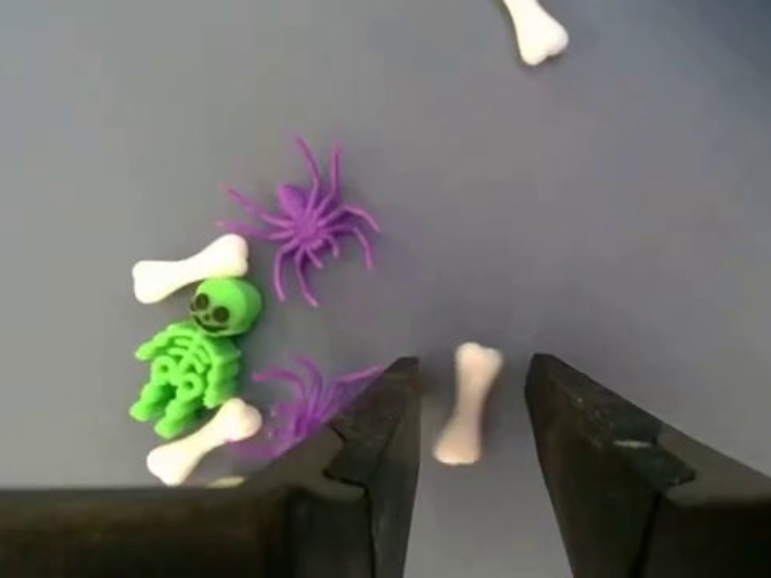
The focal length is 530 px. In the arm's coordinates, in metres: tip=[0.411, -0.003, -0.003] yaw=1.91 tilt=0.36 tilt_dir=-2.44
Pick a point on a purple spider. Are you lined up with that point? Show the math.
Purple spider: at (315, 219)
Going straight down, the gripper lands at: (488, 376)
Offset right in the picture ≈ -0.035 m
Offset up in the picture ≈ 0.033 m
Picture right, in the arm's axes = (cos(yaw), sin(yaw)) = (cos(1.91), sin(1.91)) = (-0.333, 0.943)
Picture up, in the arm's axes = (-sin(yaw), cos(yaw)) = (-0.943, -0.333)
Move = offset right * picture right + offset up * picture up = -0.035 * (-0.333, 0.943) + 0.033 * (-0.943, -0.333) = (-0.019, -0.044) m
New position = tip + move = (0.411, -0.003) + (-0.019, -0.044) = (0.392, -0.047) m
Length of the move = sqrt((-0.019)^2 + (-0.044)^2) = 0.048 m
Lined up (within 0.02 m)? 0.048 >= 0.02, so no
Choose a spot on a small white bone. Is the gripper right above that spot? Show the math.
Small white bone: at (163, 278)
Going straight down, the gripper lands at: (488, 376)
Offset right in the picture ≈ -0.068 m
Offset up in the picture ≈ 0.020 m
Picture right, in the arm's axes = (cos(yaw), sin(yaw)) = (cos(1.91), sin(1.91)) = (-0.333, 0.943)
Picture up, in the arm's axes = (-sin(yaw), cos(yaw)) = (-0.943, -0.333)
Move = offset right * picture right + offset up * picture up = -0.068 * (-0.333, 0.943) + 0.020 * (-0.943, -0.333) = (0.004, -0.071) m
New position = tip + move = (0.411, -0.003) + (0.004, -0.071) = (0.415, -0.074) m
Length of the move = sqrt(0.004^2 + (-0.071)^2) = 0.071 m
Lined up (within 0.02 m)? 0.071 >= 0.02, so no
